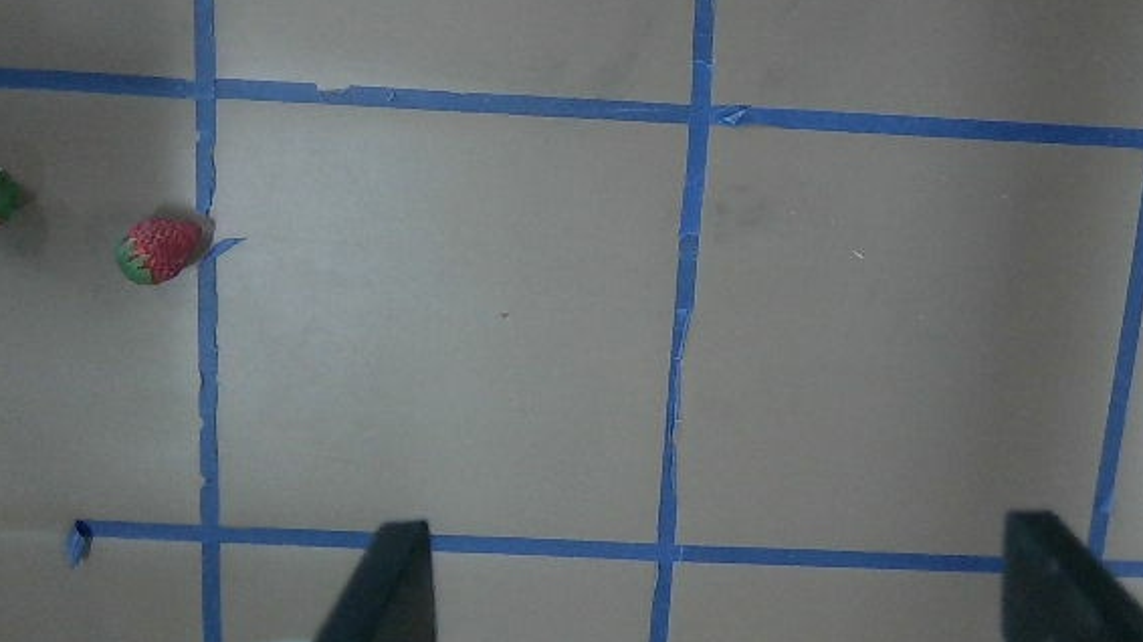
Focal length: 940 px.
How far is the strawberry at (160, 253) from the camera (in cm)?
47.0
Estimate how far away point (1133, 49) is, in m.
0.470
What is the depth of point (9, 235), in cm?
46.6
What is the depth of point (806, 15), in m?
0.463
